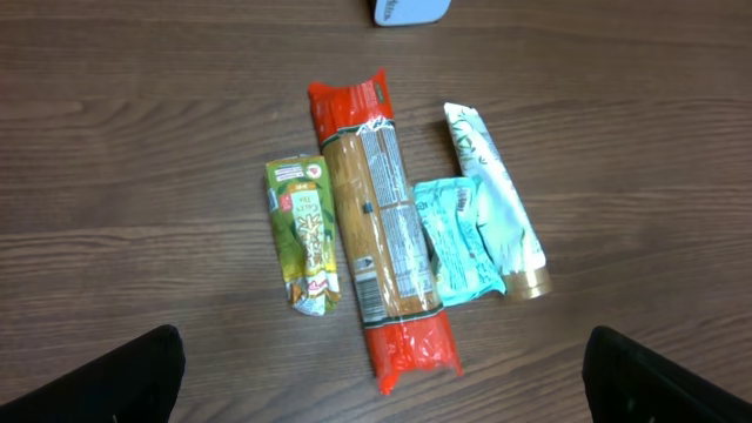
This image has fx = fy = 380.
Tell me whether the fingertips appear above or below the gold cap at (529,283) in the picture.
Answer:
In the picture, the fingertips are below the gold cap at (529,283).
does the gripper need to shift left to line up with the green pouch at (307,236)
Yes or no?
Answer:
Yes.
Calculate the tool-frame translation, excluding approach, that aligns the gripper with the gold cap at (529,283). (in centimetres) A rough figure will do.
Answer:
The alignment correction needed for the gold cap at (529,283) in the gripper frame is 15 centimetres to the right and 15 centimetres down.
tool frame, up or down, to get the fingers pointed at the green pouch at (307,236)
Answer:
For pointing at the green pouch at (307,236), the required vertical shift in the tool frame is down.
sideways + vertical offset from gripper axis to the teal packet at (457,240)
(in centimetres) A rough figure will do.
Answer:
In the gripper's own frame, pointing the fingers straight at the teal packet at (457,240) calls for a shift of 8 centimetres to the right and 12 centimetres down.
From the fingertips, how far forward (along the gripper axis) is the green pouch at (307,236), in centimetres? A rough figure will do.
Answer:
21 centimetres more.
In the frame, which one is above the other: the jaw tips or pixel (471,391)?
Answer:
In the frame, the jaw tips are above pixel (471,391).
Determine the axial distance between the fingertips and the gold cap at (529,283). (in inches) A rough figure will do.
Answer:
Estimated 9 inches.
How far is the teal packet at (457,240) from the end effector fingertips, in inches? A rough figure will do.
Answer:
Estimated at 12 inches.
